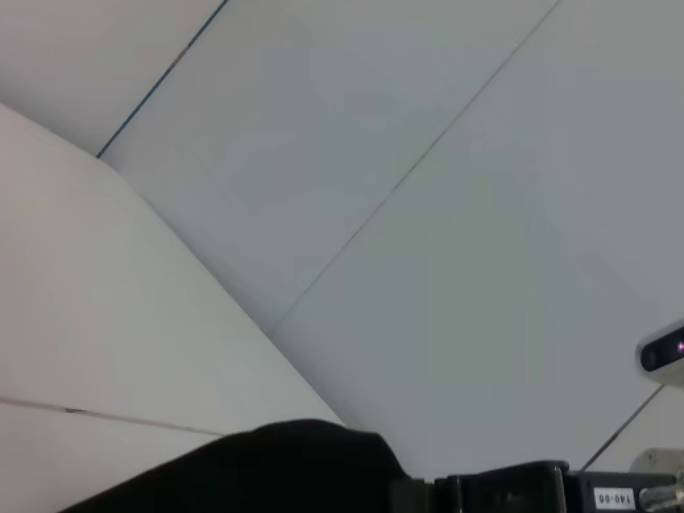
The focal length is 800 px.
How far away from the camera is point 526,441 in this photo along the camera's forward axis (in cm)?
85.7

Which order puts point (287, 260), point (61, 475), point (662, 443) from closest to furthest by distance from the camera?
point (61, 475), point (662, 443), point (287, 260)

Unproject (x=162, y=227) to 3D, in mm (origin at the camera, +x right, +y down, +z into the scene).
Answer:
(-237, -38, 1064)

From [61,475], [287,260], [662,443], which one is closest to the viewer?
[61,475]

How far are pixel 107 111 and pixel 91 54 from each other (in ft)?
0.291

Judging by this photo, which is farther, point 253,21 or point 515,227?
point 253,21

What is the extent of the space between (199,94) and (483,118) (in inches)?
16.02

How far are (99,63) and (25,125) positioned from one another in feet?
0.503

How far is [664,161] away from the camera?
0.871m

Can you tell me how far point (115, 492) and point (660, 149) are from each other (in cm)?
69.5

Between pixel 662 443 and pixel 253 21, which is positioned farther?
pixel 253 21

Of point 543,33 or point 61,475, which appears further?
point 543,33

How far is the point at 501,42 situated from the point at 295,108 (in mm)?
273

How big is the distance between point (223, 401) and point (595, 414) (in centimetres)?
39.9

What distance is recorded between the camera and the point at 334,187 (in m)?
1.018

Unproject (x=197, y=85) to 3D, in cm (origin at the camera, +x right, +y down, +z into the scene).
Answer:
(-20.3, -24.0, 113.5)

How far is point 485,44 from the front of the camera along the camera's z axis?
3.228 feet

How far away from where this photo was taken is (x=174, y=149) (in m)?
1.128

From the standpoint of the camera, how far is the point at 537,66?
953mm

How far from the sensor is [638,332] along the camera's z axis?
839 millimetres

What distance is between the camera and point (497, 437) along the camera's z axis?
86.9cm

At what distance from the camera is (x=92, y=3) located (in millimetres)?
1027

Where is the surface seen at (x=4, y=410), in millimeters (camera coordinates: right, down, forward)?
(-179, 82, 425)
